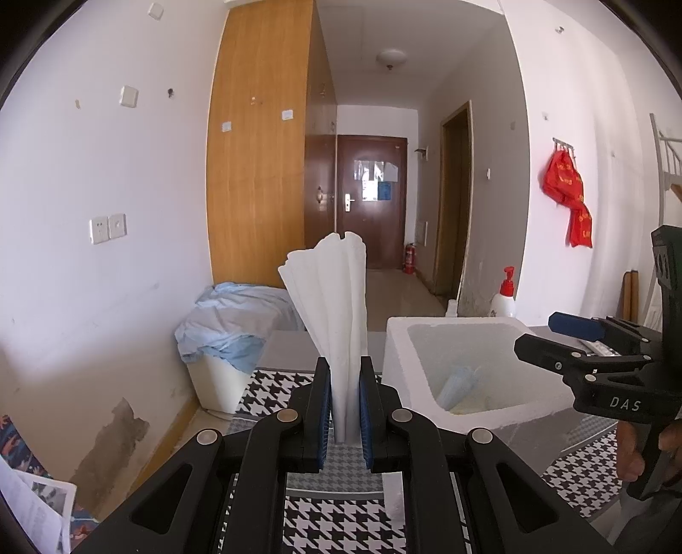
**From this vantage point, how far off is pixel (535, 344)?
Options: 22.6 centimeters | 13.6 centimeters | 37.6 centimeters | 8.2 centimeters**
13.6 centimeters

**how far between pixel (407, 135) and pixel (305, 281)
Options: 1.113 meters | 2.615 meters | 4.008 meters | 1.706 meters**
4.008 meters

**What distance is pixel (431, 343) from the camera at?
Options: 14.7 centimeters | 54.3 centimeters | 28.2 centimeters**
28.2 centimeters

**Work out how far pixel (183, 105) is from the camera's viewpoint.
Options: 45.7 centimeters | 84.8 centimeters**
84.8 centimeters

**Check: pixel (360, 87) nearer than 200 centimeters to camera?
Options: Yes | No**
No

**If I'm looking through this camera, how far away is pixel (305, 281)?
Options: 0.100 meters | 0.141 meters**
0.141 meters

